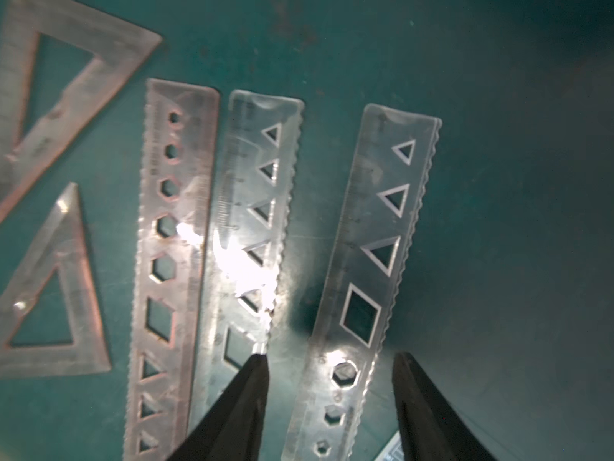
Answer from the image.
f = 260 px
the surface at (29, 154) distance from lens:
130 mm
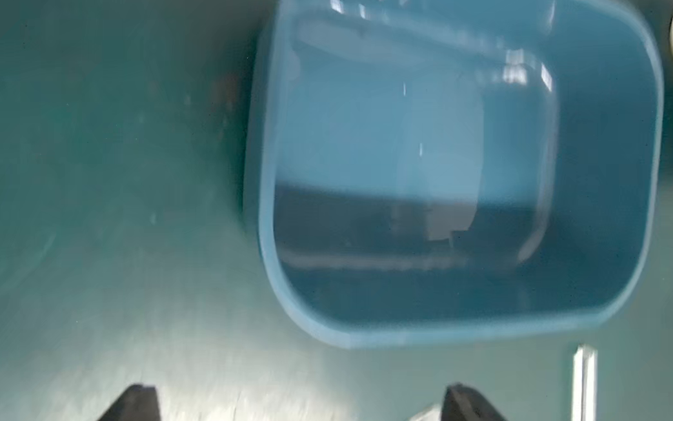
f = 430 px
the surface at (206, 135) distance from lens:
206 mm
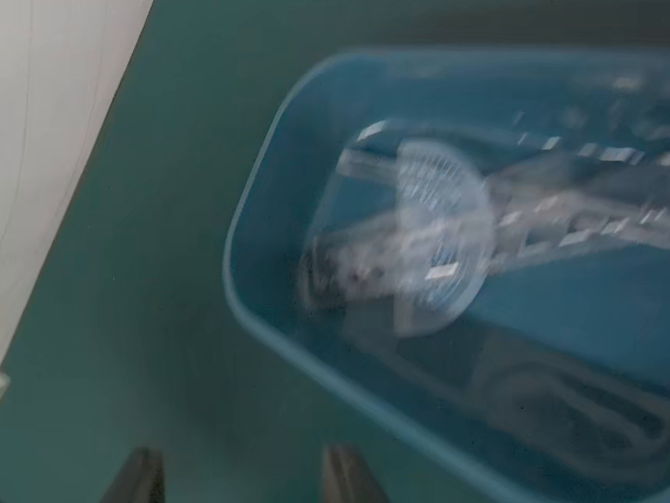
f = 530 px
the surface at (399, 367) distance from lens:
321 mm
